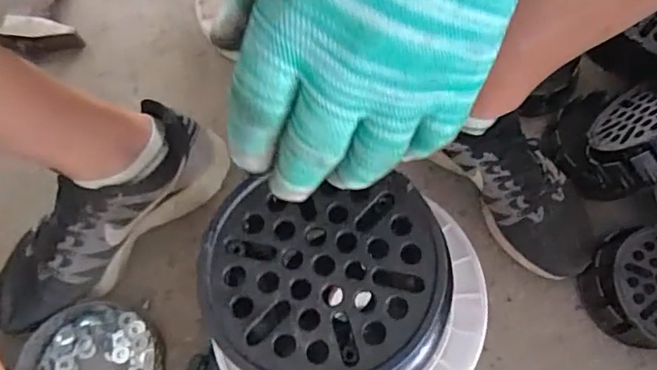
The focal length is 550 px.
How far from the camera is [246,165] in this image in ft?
0.808

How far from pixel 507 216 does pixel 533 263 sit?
60 mm

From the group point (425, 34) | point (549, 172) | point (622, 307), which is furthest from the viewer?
point (549, 172)

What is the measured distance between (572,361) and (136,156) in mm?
497

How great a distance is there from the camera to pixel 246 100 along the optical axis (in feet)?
0.696

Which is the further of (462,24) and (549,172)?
(549,172)

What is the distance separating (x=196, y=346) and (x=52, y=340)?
144 millimetres

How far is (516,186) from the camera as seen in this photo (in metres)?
0.563

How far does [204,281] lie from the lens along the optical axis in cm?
31.8

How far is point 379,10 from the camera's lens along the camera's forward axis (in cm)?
18.6

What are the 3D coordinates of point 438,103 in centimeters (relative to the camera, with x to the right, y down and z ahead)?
(4.4, -3.2, 21.5)

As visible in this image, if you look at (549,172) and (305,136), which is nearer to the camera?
(305,136)

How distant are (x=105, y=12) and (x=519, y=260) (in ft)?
2.072

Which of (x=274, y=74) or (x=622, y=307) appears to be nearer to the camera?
(x=274, y=74)

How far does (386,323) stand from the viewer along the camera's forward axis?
30.0 centimetres

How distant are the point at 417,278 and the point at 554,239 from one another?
13.00 inches

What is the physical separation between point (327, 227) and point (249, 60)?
5.40 inches

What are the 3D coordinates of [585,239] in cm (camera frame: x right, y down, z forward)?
(28.0, 5.9, 57.0)

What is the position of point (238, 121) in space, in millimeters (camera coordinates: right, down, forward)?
(-33, -24, 220)

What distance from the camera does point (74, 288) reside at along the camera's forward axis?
60.7cm

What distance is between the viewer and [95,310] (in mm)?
634

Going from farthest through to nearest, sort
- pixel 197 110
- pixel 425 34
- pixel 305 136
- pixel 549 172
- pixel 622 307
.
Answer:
pixel 197 110, pixel 549 172, pixel 622 307, pixel 305 136, pixel 425 34

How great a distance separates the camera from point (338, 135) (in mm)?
216
